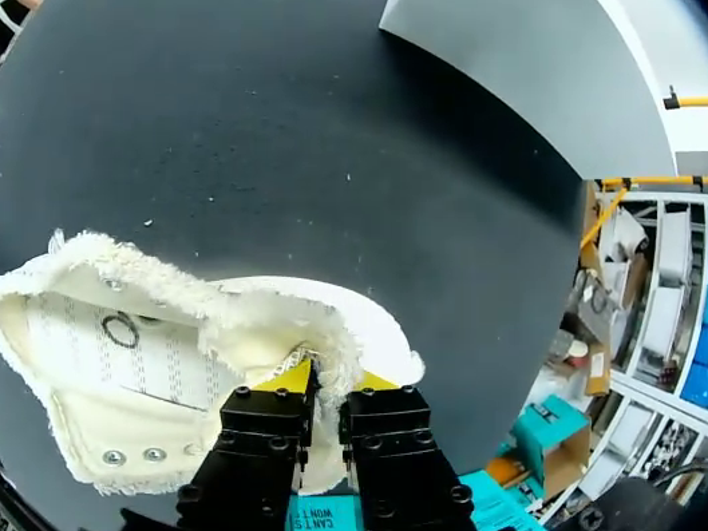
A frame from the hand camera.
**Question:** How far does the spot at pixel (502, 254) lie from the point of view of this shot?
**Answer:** 20.9 centimeters

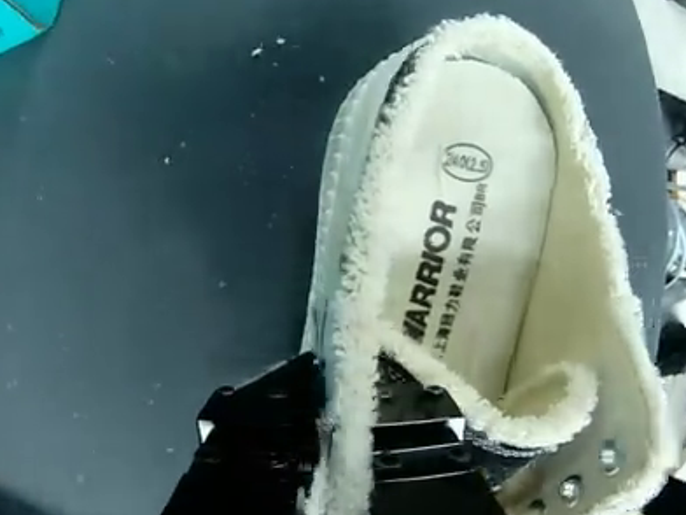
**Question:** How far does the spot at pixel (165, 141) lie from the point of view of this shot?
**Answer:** 14.3 centimeters

